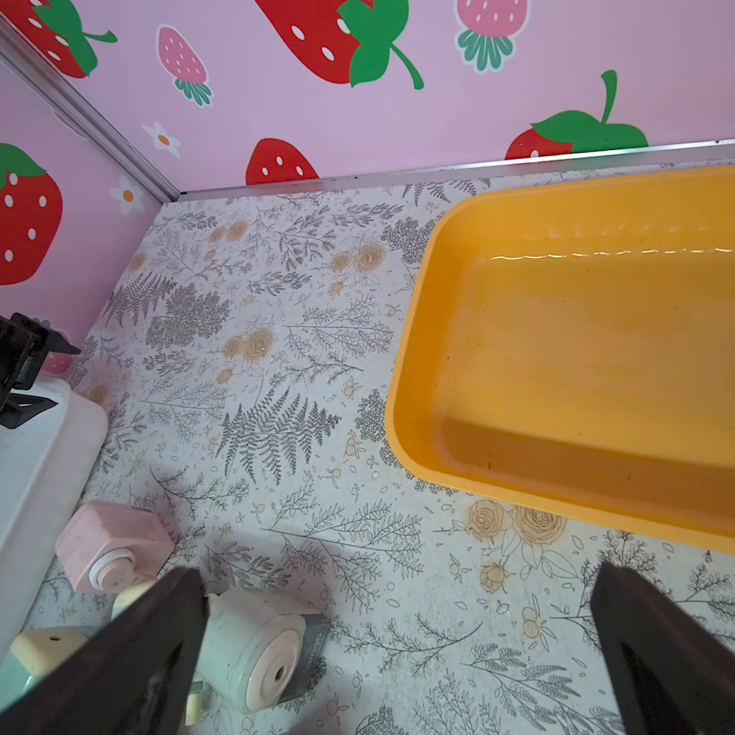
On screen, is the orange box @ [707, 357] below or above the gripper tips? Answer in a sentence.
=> The orange box @ [707, 357] appears above the gripper tips in the image.
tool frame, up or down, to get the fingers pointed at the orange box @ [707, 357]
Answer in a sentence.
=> Move the gripper down.
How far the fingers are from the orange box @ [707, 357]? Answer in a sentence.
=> That's about 13.1 inches.
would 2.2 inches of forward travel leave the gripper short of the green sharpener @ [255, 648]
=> Yes
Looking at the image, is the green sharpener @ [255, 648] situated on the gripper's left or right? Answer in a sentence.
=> I'm going with left.
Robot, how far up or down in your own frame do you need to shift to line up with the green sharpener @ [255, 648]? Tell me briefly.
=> 7.5 inches down in the tool frame.
